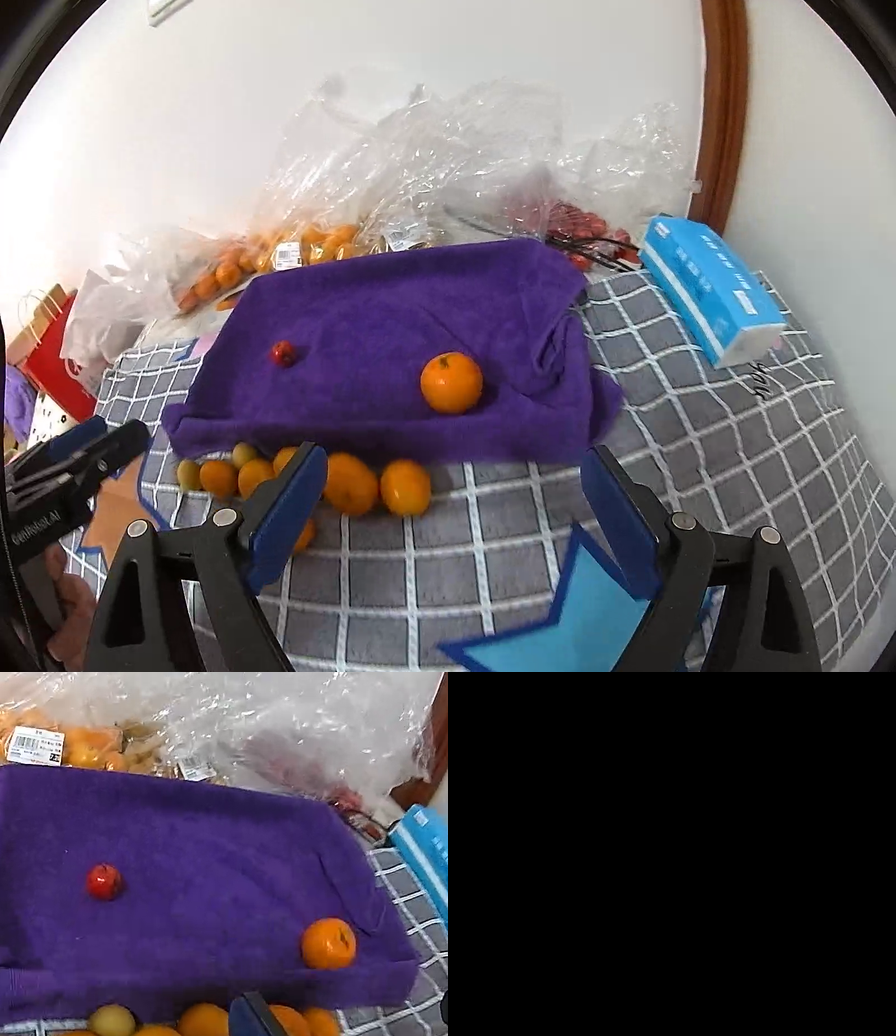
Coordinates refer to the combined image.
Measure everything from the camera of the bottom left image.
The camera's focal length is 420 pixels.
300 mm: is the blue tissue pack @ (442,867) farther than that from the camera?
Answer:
yep
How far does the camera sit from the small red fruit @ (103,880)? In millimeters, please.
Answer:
275 mm
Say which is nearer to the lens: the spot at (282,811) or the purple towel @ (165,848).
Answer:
the purple towel @ (165,848)
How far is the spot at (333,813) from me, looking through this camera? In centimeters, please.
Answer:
44.5 cm
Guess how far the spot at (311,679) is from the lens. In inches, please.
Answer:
14.2 in
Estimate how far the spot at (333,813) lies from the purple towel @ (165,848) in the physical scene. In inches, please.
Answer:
7.7 in
